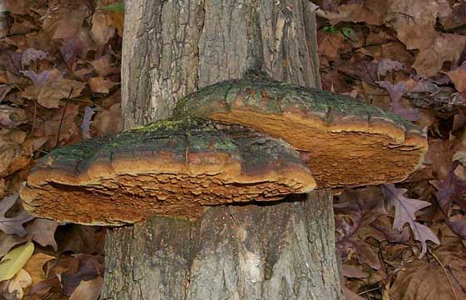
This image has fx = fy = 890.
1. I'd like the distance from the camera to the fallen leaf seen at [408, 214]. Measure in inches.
It's about 51.3 in away.
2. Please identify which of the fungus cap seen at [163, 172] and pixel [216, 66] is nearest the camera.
The fungus cap seen at [163, 172] is in front.
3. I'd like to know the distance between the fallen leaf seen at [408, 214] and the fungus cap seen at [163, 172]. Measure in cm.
Looks like 62.1 cm.
